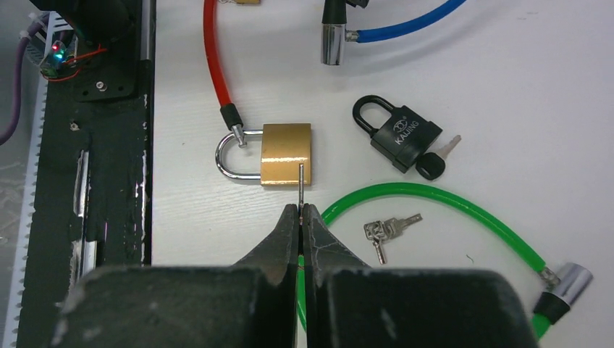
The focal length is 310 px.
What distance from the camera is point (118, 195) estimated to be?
32.3 cm

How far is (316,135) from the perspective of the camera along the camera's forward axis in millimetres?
337

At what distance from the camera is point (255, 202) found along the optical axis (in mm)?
318

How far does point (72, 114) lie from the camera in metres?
0.346

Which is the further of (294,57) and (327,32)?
(294,57)

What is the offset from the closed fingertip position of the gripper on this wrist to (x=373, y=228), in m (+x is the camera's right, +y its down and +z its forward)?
(0.068, 0.036, 0.156)

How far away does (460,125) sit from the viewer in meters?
0.336

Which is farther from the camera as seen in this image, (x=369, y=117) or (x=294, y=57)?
(x=294, y=57)

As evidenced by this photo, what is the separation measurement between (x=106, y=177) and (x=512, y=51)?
47.6 centimetres

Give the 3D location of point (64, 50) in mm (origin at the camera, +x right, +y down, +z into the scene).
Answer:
(-287, -148, 369)

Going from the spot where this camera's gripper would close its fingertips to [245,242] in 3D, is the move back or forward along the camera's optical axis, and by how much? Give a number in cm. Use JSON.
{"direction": "forward", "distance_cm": 15.7}

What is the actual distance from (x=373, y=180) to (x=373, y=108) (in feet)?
0.270

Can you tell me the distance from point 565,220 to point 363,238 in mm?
200

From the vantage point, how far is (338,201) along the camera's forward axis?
0.309m

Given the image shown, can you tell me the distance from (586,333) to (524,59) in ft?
0.938

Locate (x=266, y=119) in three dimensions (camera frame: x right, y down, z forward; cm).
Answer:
(-4.3, -6.1, 34.4)

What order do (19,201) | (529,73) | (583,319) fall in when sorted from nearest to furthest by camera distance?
(583,319) < (19,201) < (529,73)

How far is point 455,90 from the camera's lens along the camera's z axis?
13.72 inches

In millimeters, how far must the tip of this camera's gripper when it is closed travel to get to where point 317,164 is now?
181

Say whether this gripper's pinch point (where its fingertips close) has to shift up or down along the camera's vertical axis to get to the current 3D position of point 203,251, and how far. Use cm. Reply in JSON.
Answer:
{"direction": "down", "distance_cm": 5.8}

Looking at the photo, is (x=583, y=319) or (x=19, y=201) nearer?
(x=583, y=319)

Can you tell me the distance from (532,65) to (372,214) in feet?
0.846

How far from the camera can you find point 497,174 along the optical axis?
0.320m

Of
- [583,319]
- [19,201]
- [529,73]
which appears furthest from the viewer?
[529,73]

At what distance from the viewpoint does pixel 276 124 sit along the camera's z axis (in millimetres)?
326

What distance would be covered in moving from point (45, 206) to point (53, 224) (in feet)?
0.071

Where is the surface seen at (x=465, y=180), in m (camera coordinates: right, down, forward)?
(0.163, 0.005, 0.319)
